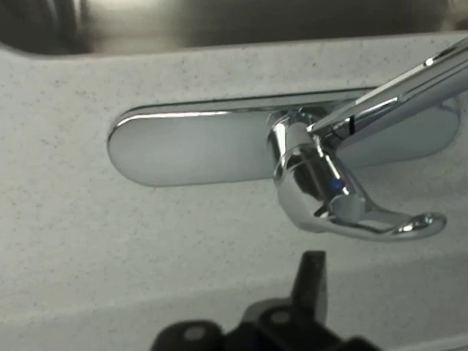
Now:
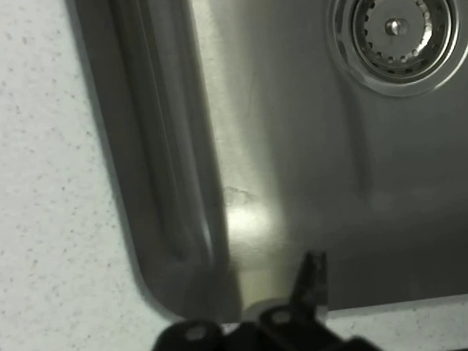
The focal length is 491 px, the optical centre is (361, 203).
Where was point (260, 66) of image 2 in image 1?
out of view
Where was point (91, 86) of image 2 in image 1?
out of view
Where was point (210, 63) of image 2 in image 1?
out of view
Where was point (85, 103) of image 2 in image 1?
out of view
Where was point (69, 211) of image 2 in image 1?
out of view
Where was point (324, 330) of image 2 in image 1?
on the gripper
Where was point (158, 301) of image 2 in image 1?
out of view
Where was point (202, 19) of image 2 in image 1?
out of view
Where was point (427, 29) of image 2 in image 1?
out of view
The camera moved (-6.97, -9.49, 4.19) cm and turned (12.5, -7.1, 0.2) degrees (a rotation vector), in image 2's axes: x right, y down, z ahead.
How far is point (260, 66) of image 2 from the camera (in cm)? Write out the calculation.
Same point in image 1: out of view, so can't triangulate
Depth ≈ 39.3 cm
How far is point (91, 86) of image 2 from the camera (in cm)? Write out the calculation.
Same point in image 1: out of view, so can't triangulate
Depth ≈ 23.7 cm
